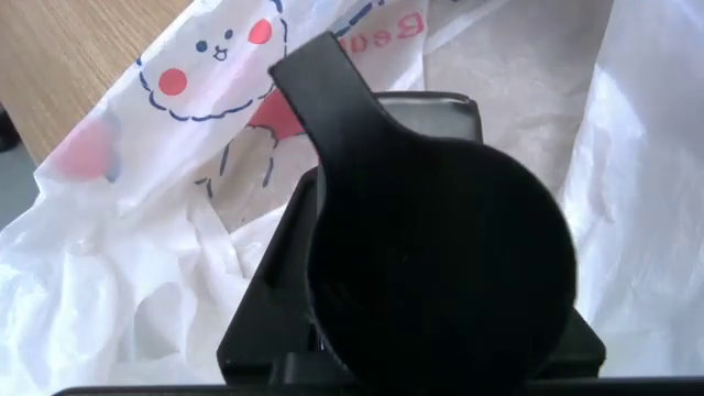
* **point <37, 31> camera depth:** 0.28 m
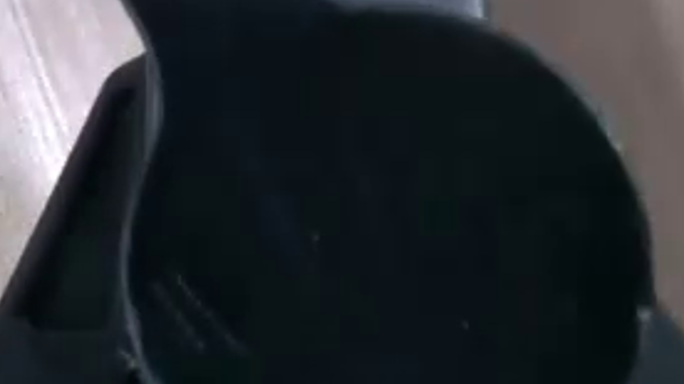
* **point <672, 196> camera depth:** 0.48 m
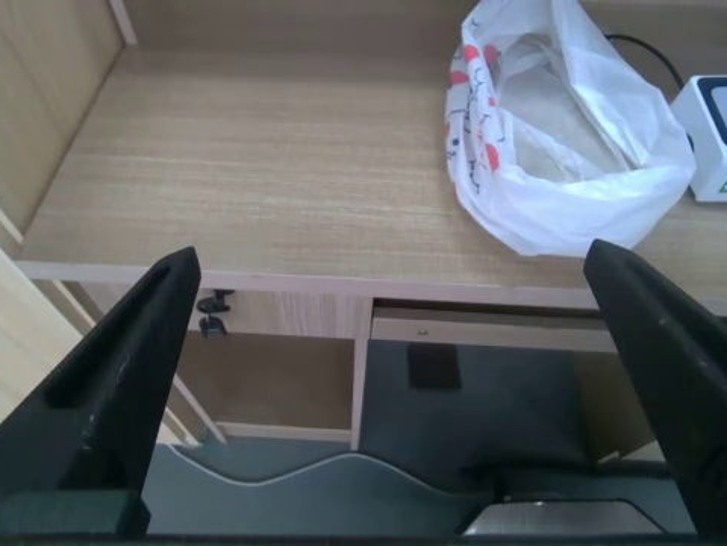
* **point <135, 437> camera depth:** 0.09 m
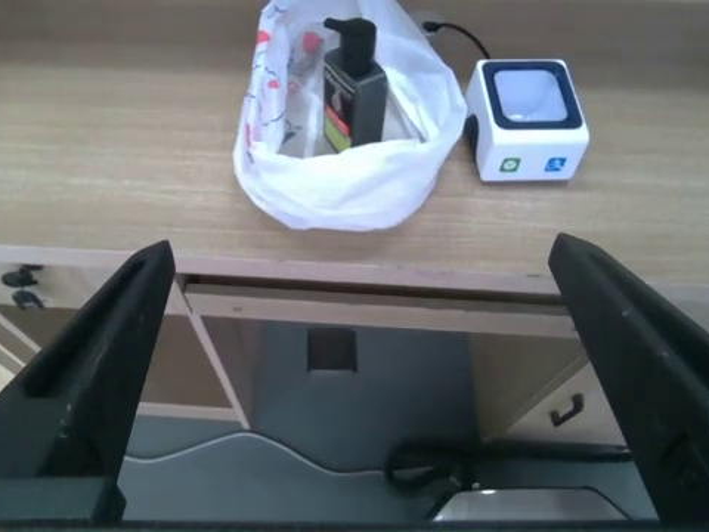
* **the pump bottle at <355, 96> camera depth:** 0.41 m
